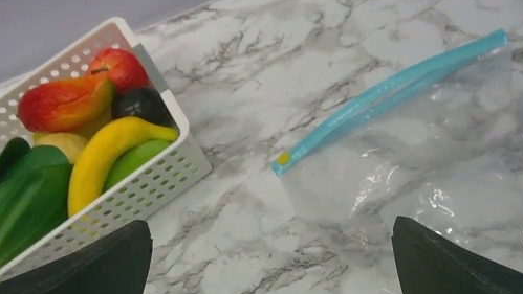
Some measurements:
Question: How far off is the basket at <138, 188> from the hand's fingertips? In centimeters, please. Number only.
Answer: 28.4

